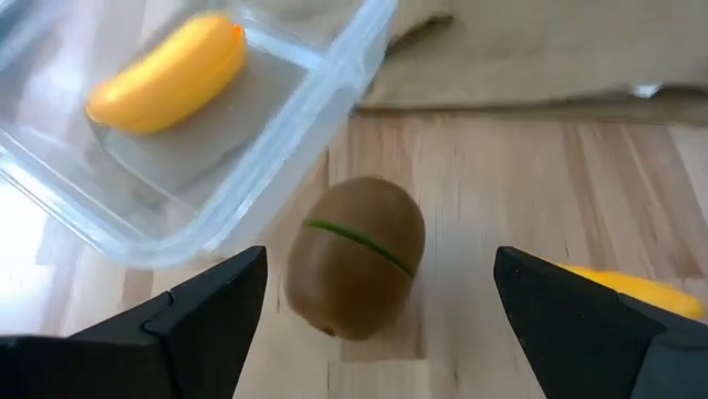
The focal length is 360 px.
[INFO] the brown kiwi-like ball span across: 4.8 cm
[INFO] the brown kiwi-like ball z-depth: 13.0 cm
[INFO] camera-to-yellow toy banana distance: 18.6 cm
